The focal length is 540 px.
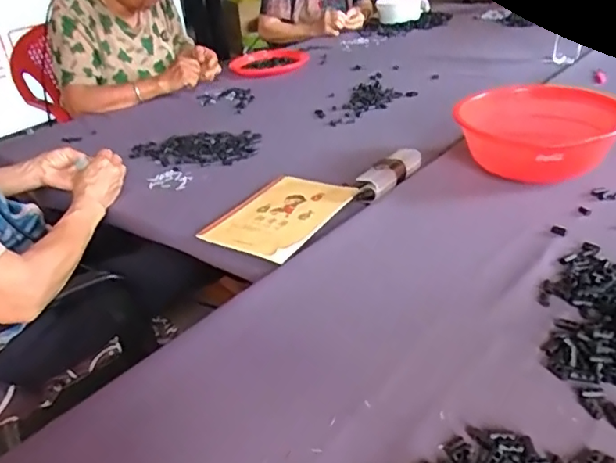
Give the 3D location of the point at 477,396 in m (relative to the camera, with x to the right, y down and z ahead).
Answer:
(0.145, 0.141, 0.461)

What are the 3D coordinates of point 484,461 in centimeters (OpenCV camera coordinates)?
(13.2, 17.2, 40.4)

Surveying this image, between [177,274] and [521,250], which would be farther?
[177,274]

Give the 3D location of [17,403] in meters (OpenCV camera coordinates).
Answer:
(-0.417, 0.247, 0.773)

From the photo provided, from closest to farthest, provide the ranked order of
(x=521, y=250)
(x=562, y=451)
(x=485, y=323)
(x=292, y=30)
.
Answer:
(x=562, y=451) → (x=485, y=323) → (x=521, y=250) → (x=292, y=30)

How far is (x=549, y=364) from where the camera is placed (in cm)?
48.6

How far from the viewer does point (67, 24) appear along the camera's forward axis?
1414 millimetres

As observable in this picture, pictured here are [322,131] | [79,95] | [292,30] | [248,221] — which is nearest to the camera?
[248,221]

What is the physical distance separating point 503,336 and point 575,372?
7.3cm

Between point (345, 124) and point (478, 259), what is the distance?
596 millimetres

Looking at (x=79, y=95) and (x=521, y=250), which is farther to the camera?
(x=79, y=95)

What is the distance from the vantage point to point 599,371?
0.465 m

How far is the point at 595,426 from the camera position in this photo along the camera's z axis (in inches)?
16.81

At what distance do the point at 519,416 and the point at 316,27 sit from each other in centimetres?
199.2

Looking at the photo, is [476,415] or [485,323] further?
[485,323]

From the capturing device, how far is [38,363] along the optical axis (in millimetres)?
788

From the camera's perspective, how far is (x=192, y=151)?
1089 millimetres

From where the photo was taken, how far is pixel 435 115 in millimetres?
1193

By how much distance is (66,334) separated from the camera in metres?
0.793

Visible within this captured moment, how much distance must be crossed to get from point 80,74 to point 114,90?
111mm

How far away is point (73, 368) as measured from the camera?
2.703 ft

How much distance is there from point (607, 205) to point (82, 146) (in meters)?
1.041

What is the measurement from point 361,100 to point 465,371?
0.905 meters
